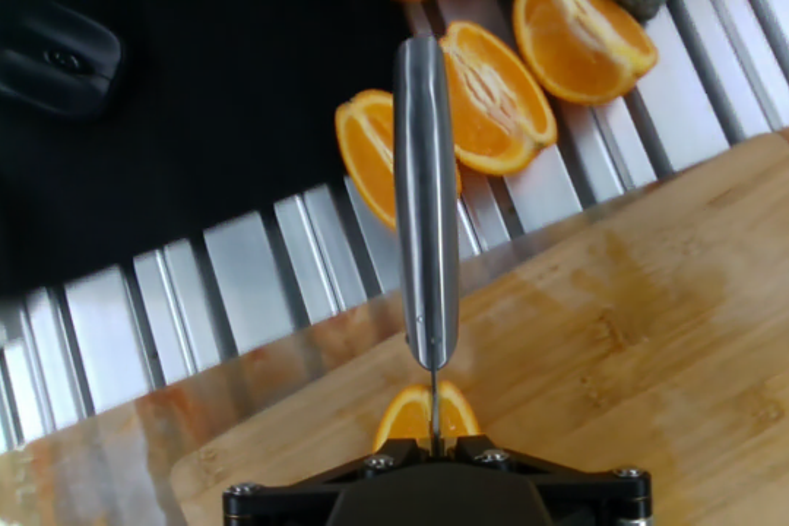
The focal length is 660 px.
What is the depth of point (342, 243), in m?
0.346
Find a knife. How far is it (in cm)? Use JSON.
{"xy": [425, 162], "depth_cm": 16.4}
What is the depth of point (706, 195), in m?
0.318
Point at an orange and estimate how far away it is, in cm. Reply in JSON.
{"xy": [500, 108], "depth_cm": 31.7}
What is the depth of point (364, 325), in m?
0.336
